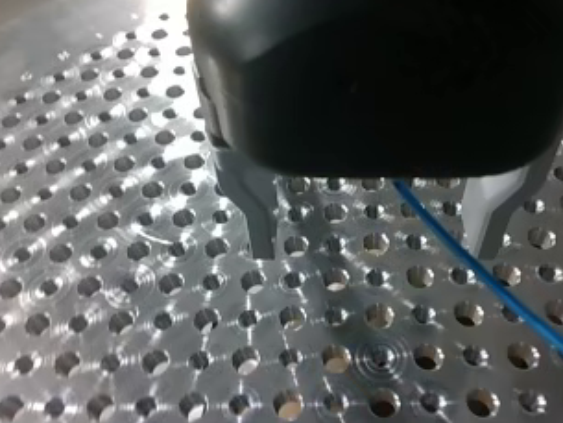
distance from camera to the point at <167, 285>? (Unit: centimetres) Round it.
20 cm

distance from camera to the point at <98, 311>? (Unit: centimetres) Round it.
20 cm

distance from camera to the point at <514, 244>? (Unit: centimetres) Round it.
19 cm

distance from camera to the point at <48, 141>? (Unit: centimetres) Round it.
25 cm

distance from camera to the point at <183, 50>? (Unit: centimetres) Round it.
27 cm

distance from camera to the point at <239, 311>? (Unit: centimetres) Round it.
19 cm

